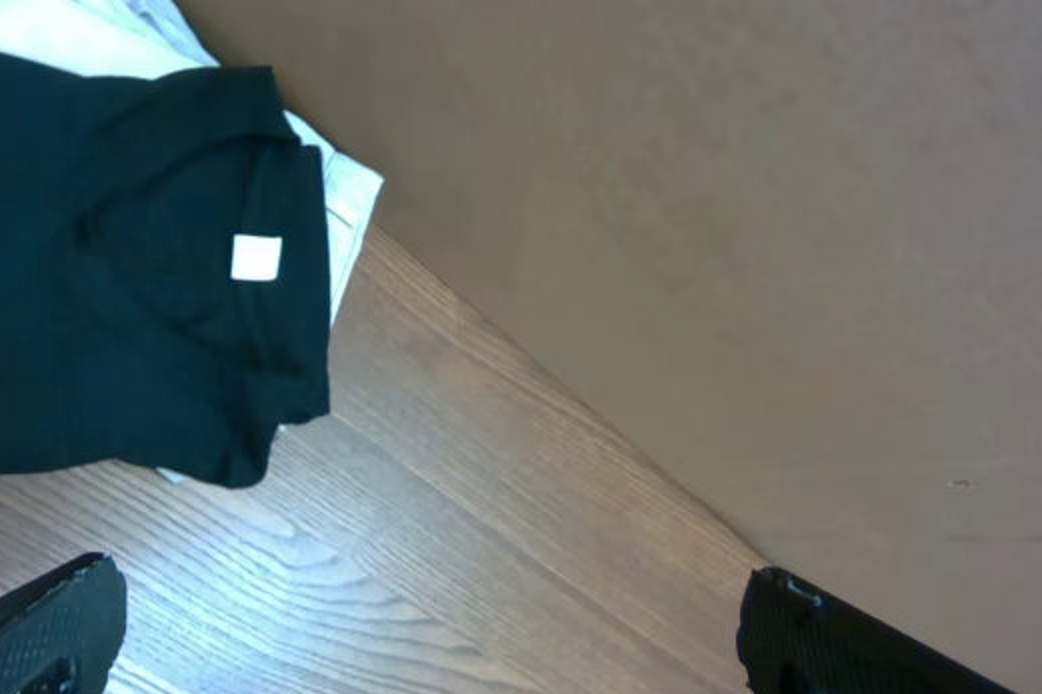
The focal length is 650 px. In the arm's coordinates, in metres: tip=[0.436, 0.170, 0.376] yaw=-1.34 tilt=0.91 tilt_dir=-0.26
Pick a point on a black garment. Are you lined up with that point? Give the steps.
Black garment: pixel (111, 353)
Going straight down, the gripper lands at: (113, 570)
Offset right in the image ≈ -0.029 m
Offset up in the image ≈ 0.114 m
Image right, in the arm's axes = (cos(yaw), sin(yaw)) = (cos(-1.34), sin(-1.34)) = (0.229, -0.973)
Image up, in the arm's axes = (-sin(yaw), cos(yaw)) = (0.973, 0.229)
Move = offset right * image right + offset up * image up = -0.029 * (0.229, -0.973) + 0.114 * (0.973, 0.229) = (0.104, 0.054) m
New position = tip + move = (0.436, 0.170) + (0.104, 0.054) = (0.540, 0.224) m
Length of the move = sqrt(0.104^2 + 0.054^2) = 0.117 m
Lined up (within 0.02 m)? 0.117 >= 0.02, so no
